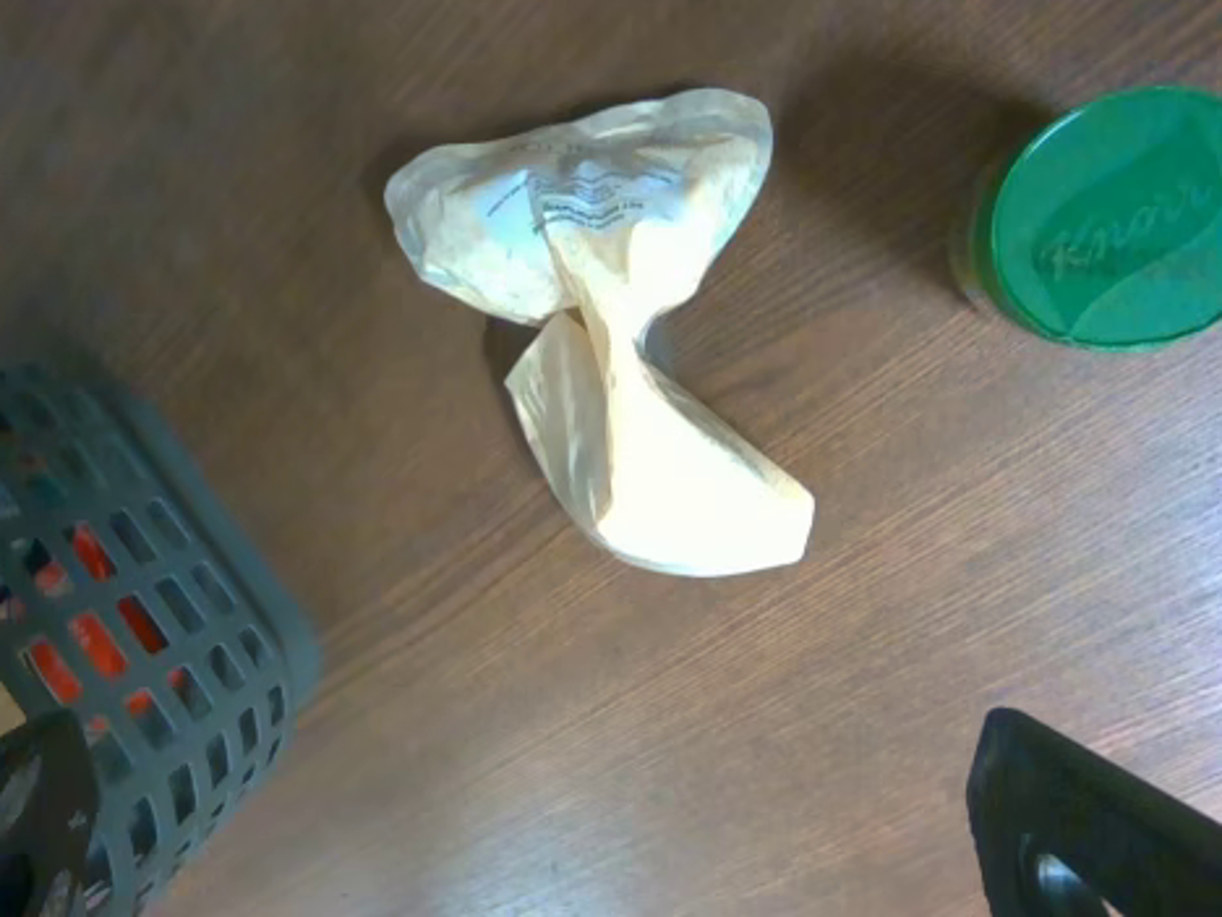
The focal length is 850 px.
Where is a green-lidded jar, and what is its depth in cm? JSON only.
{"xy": [1131, 215], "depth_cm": 21.4}
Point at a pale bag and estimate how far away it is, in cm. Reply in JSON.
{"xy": [567, 223], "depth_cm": 27.0}
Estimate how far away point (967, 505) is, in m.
0.318
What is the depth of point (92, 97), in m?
0.407
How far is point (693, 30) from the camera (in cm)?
31.5
